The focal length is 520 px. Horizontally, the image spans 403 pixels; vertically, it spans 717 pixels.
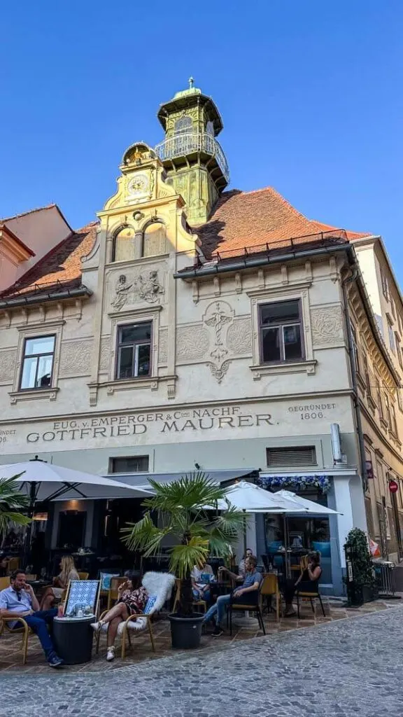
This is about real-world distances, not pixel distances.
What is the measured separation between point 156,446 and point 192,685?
28.3 feet

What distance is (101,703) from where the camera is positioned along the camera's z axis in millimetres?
4930

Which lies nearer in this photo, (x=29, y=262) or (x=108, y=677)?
(x=108, y=677)

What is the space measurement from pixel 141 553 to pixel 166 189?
11015 millimetres

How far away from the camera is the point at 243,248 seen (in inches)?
607

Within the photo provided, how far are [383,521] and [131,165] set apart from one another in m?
14.0

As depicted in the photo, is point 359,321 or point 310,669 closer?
point 310,669

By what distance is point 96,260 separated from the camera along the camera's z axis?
16.5 meters

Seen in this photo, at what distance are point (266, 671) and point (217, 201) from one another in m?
18.3

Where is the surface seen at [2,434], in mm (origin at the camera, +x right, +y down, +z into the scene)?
(-5982, 2281, 15711)

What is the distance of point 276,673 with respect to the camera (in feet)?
19.1

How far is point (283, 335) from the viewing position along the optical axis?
45.4 feet

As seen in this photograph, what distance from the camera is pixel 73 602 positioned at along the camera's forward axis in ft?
22.9

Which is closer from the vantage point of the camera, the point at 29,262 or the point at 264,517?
the point at 264,517

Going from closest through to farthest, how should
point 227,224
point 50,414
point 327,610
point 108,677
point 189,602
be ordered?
point 108,677, point 189,602, point 327,610, point 50,414, point 227,224

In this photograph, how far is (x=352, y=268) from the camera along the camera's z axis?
13.9 meters

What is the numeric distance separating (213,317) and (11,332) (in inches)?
265

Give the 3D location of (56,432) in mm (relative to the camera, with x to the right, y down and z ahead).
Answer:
(-4187, 2129, 15078)

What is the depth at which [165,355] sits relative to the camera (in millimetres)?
14656

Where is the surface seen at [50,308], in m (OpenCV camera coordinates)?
(-4.72, -1.56, 16.30)

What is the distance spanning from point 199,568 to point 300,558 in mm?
2871

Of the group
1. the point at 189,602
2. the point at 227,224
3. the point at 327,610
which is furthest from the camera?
the point at 227,224

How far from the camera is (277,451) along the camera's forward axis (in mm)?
12938
